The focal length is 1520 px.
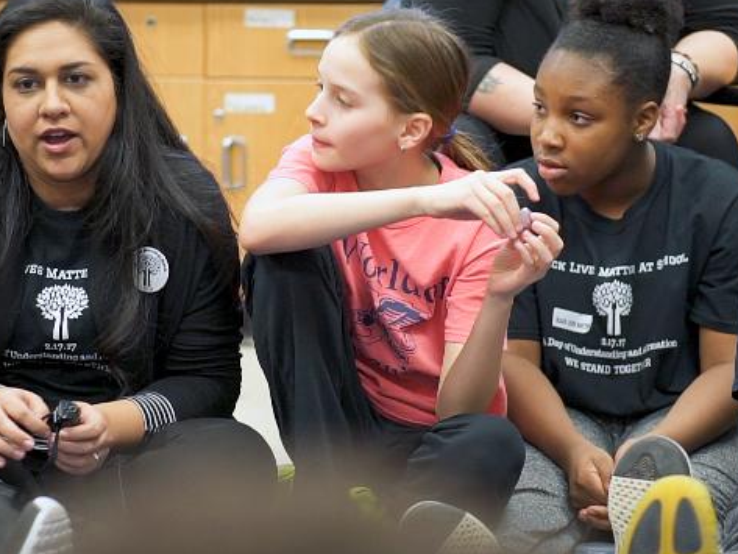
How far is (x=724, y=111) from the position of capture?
12.7 ft

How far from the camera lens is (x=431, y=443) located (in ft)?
5.90

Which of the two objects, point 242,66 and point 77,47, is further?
point 242,66

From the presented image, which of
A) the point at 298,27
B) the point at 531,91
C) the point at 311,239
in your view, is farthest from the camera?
the point at 298,27

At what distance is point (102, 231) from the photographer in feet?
6.39

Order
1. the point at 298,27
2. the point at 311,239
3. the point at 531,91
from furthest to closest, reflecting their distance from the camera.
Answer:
the point at 298,27, the point at 531,91, the point at 311,239

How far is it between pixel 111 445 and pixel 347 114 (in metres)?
0.50

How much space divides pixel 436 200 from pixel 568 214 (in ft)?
1.30

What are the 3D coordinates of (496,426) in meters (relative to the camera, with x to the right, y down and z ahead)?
(0.15, 0.18, 1.78)

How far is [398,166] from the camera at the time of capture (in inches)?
76.9

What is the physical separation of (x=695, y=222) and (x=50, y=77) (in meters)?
0.88

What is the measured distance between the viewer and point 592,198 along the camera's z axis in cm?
209

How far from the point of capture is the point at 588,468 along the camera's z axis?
6.26ft

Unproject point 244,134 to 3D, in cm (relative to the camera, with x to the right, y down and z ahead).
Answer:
(-32, -37, 394)

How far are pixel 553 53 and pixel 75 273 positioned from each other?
699mm

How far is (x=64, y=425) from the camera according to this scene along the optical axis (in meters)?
1.77

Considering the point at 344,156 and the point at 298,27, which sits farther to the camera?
the point at 298,27

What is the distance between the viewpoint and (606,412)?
6.76 ft

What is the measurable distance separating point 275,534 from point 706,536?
1.69ft

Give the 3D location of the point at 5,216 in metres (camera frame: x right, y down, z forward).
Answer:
(-0.47, -0.08, 1.95)

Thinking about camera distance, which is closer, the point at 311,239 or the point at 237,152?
the point at 311,239

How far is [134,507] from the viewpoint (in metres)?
1.55

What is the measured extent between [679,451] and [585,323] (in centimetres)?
42
